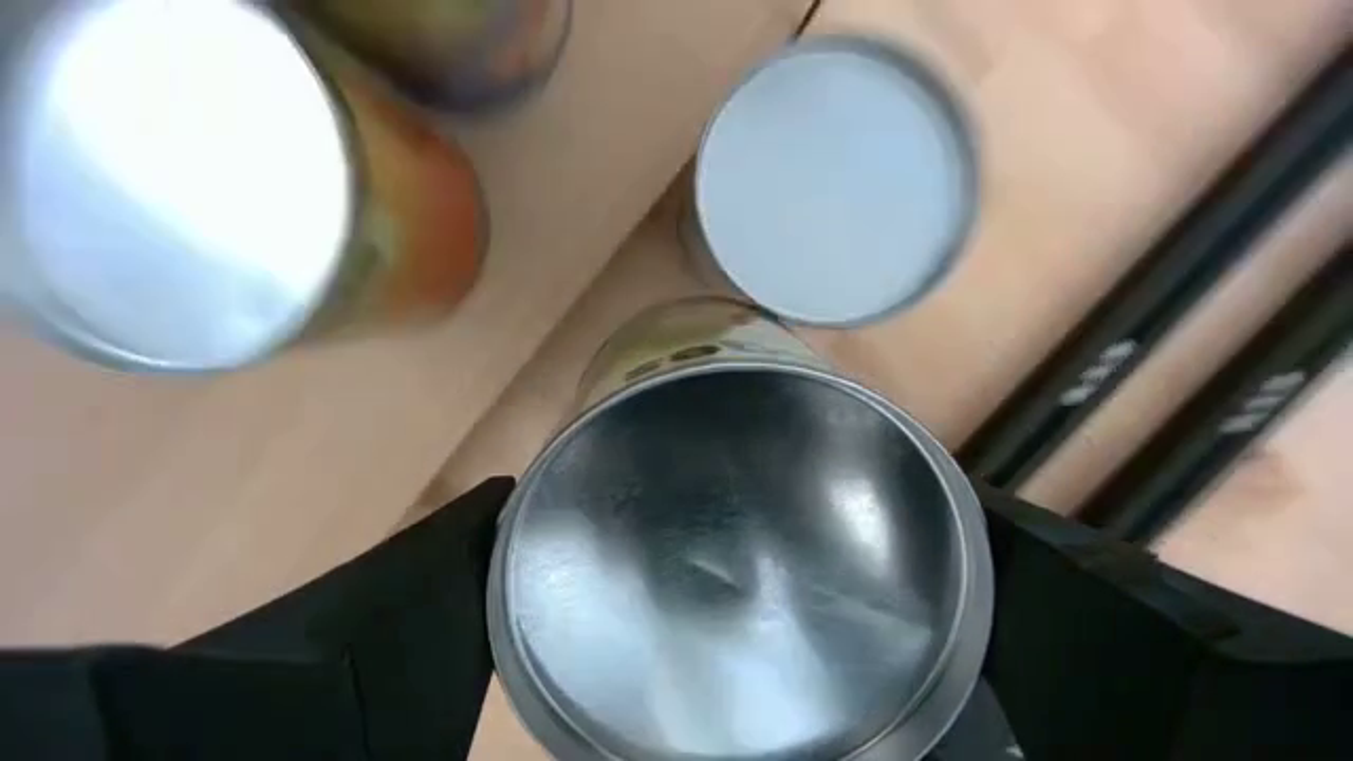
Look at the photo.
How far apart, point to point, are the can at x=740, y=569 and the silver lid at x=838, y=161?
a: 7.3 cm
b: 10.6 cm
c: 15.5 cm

b

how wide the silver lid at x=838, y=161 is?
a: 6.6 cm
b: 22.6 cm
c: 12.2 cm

a

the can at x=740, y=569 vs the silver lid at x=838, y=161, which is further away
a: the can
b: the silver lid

b

